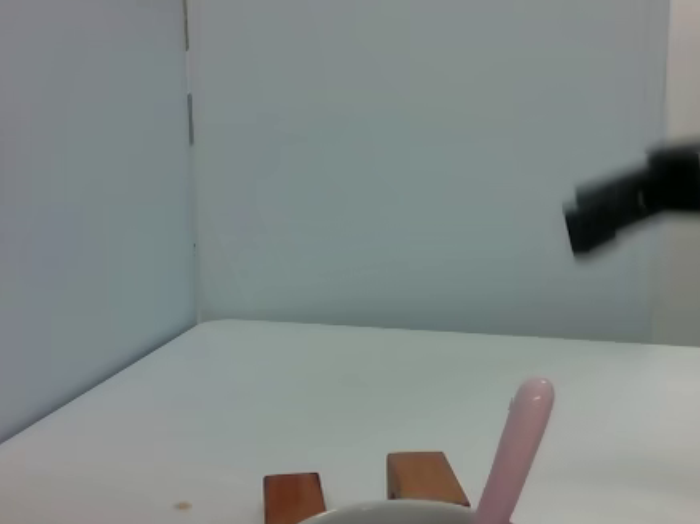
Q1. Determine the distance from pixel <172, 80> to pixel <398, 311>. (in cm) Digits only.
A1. 32.1

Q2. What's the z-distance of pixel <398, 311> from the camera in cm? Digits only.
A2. 98.9

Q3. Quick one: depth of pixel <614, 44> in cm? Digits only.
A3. 89.2

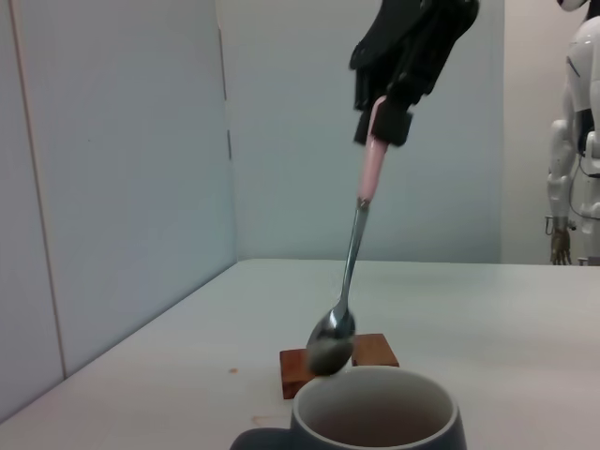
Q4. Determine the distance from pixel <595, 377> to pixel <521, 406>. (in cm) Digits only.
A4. 9.2

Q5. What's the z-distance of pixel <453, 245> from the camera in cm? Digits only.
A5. 93.9

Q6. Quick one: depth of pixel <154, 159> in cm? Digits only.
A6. 76.7

